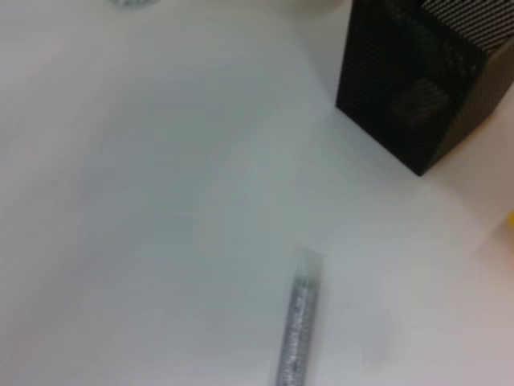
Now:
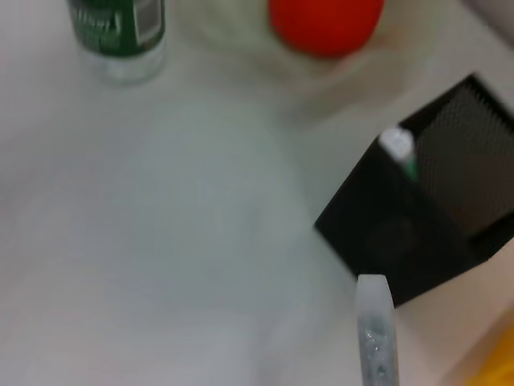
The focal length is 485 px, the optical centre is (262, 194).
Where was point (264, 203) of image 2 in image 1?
[282, 94]
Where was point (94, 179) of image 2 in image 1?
[117, 93]
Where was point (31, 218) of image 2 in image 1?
[64, 133]
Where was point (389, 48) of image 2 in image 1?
out of view
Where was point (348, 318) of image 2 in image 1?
[378, 189]
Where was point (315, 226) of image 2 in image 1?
[336, 106]
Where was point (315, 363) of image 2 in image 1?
[346, 233]
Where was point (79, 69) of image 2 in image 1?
[95, 0]
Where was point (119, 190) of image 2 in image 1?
[140, 99]
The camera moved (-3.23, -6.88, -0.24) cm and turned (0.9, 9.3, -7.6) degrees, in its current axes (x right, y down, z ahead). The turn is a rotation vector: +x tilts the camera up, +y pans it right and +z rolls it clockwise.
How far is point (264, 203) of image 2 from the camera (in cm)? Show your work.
Same point in image 1: (282, 94)
Lens distortion: small
With the camera's turn undone = (282, 94) rotated by (-0.9, -9.3, 7.6) degrees = (216, 100)
Disparity in y = 100 - 203 = -103 px
Pixels from centre = 100 - 194 = -94 px
Depth = (focal length · move down - pixels from centre · move ahead) / disparity = (485 · (-6.88) - (-94) · (-0.24)) / (-103) = (-3336.8 - 22.56) / (-103) = -3359.36 / (-103) = 32.6 cm
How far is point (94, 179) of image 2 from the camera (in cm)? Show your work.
Same point in image 1: (117, 93)
Lens distortion: small
With the camera's turn undone = (117, 93) rotated by (-0.9, -9.3, 7.6) degrees = (42, 70)
Disparity in y = 70 - 179 = -109 px
Pixels from centre = 70 - 194 = -124 px
Depth = (focal length · move down - pixels from centre · move ahead) / disparity = (485 · (-6.88) - (-124) · (-0.24)) / (-109) = (-3336.8 - 29.76) / (-109) = -3366.56 / (-109) = 30.9 cm
